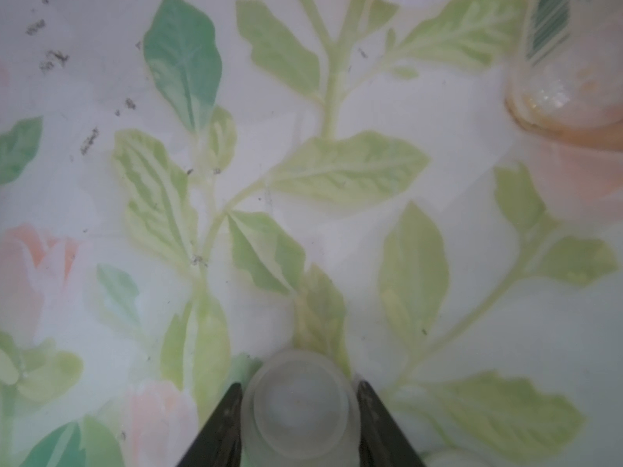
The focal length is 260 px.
does the counter seen at (x=538, y=324) sit further than 0.06 m away from the lens Answer: Yep.
the white bottle cap seen at (x=298, y=407) further than 0.2 m from cam Answer: Nope.
I want to know how far point (x=243, y=134) is from the camera. Answer in meters. Answer: 0.102 m.
How far from the camera would you say point (x=317, y=215) is, in meters? Answer: 0.100 m.
Give me the depth of point (x=563, y=211). Answer in meters. Answer: 0.100 m.
Along the viewing direction, how far away is point (x=67, y=274), in meters? Answer: 0.099 m.
Find the distance between point (x=511, y=236) and the camera. Answer in meters. Answer: 0.099 m.
